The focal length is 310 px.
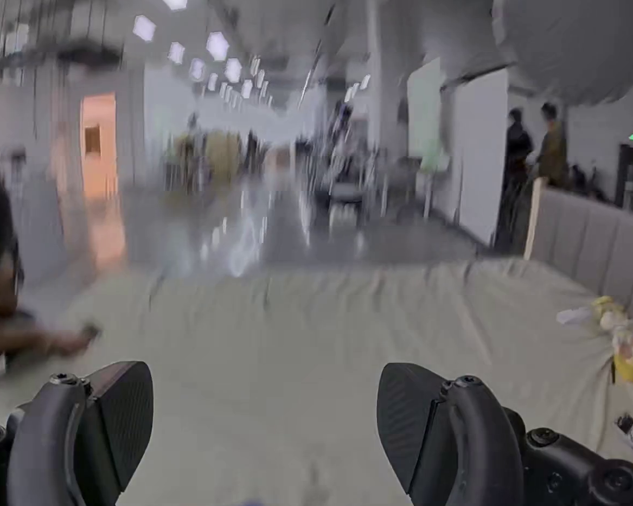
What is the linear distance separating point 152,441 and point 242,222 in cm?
360.1

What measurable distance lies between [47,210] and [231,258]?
1691 millimetres

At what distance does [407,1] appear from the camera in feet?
15.869

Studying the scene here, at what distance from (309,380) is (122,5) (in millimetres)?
7965

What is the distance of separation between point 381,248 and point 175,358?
2.686 m

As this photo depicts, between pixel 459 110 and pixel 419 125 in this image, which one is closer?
pixel 459 110

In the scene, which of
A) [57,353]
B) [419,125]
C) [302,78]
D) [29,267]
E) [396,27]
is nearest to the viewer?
[57,353]

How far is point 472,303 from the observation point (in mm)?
1005

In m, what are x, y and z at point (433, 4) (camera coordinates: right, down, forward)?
(2.748, -5.144, 4.901)

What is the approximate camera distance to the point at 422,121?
3.981 m

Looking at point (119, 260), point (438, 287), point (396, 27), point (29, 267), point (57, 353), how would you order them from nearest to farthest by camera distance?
point (57, 353) < point (438, 287) < point (29, 267) < point (119, 260) < point (396, 27)

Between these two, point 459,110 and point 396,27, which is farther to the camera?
point 396,27

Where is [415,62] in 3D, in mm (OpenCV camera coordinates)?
(2143, -3757, 5321)

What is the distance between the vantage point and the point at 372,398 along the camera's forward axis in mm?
614

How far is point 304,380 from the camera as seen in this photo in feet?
2.159

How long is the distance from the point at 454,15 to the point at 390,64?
7.163ft

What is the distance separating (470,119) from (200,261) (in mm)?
3249

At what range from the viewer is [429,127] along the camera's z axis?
3.818 meters

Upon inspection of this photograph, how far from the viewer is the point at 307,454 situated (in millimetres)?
474

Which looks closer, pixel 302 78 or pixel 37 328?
pixel 37 328

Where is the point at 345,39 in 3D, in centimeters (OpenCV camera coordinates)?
(83.4, -476.4, 587.6)

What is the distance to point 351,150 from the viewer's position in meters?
4.269

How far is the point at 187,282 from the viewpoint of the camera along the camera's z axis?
3.522ft
